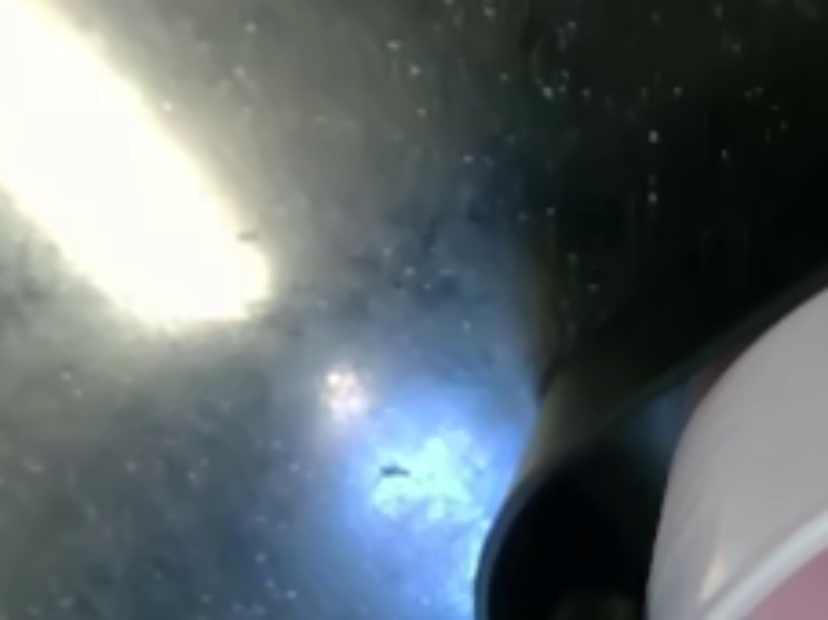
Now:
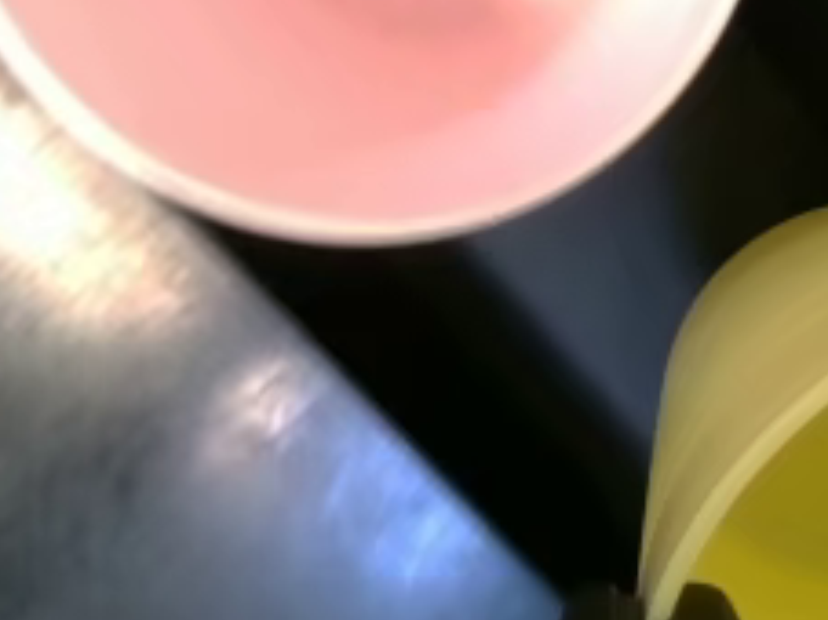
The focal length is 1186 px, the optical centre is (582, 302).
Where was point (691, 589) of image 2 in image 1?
on the gripper
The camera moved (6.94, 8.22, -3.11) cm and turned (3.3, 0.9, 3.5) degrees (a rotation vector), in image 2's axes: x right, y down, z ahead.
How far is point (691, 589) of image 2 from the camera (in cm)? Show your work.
Same point in image 1: it moves with the camera, so can't triangulate
Depth by eye ≈ 9.5 cm
